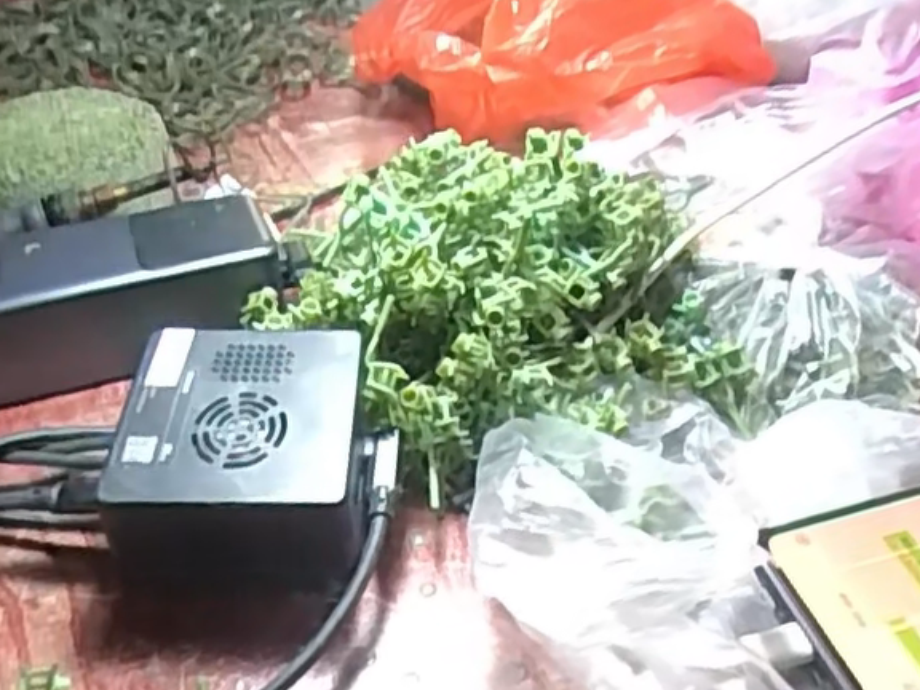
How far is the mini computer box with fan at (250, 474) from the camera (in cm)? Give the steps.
Opposite edges: (103, 467), (371, 465)
Physical size: about 8.9 cm
Size in the image = sqrt((371 - 103)^2 + (467 - 465)^2) = 268 px
Focal length: about 930 px
Depth = focal length * physical size / size in the image = 930 * 8.9 / 268 = 30.9 cm
